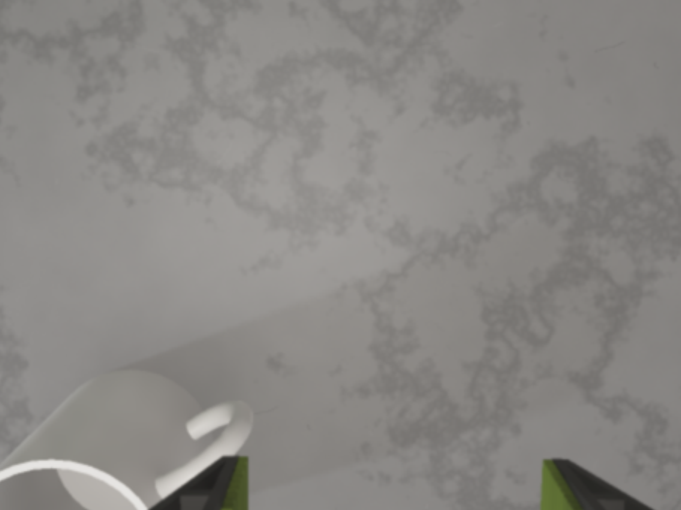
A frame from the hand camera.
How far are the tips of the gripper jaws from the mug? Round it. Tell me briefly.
7 inches from the fingertips.

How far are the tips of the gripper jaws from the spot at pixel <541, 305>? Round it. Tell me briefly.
9 inches from the fingertips.

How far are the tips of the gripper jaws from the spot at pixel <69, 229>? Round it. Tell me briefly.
10 inches from the fingertips.

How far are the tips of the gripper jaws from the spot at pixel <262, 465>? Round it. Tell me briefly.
9 inches from the fingertips.

